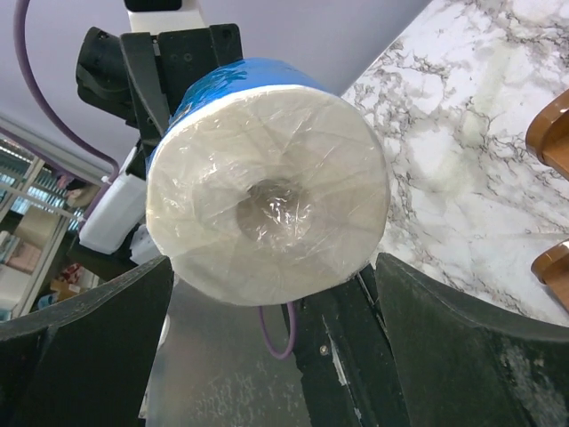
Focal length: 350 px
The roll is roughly 10.7 centimeters across.
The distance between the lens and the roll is 14.8 centimeters.
